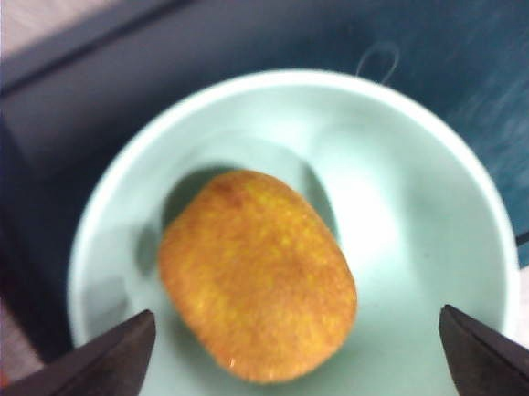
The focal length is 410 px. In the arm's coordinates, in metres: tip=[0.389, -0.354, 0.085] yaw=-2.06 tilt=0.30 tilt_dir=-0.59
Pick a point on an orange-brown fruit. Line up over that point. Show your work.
Orange-brown fruit: pixel (257, 274)
Spot straight below the gripper: (302, 314)
Offset right in the image ≈ -0.014 m
Offset up in the image ≈ 0.013 m
Image right, in the arm's axes = (cos(yaw), sin(yaw)) = (cos(-2.06), sin(-2.06)) = (-0.470, -0.883)
Image up, in the arm's axes = (-sin(yaw), cos(yaw)) = (0.883, -0.470)
Move = offset right · image right + offset up · image up = -0.014 · (-0.470, -0.883) + 0.013 · (0.883, -0.470) = (0.018, 0.006) m
Target = tip + move = (0.389, -0.354) + (0.018, 0.006) = (0.407, -0.348) m
Length of the move = √(0.018² + 0.006²) = 0.019 m
Lined up already (within 0.02 m)? 0.019 < 0.02, so yes
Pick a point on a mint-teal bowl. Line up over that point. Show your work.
Mint-teal bowl: pixel (429, 227)
Spot straight below the gripper: (302, 314)
Offset right in the image ≈ 0.049 m
Offset up in the image ≈ 0.024 m
Image right, in the arm's axes = (cos(yaw), sin(yaw)) = (cos(-2.06), sin(-2.06)) = (-0.470, -0.883)
Image up, in the arm's axes = (-sin(yaw), cos(yaw)) = (0.883, -0.470)
Move = offset right · image right + offset up · image up = 0.049 · (-0.470, -0.883) + 0.024 · (0.883, -0.470) = (-0.002, -0.055) m
Target = tip + move = (0.389, -0.354) + (-0.002, -0.055) = (0.387, -0.409) m
Length of the move = √((-0.002)² + (-0.055)²) = 0.055 m
Lined up already (within 0.02 m)? 0.055 ≥ 0.02, so no
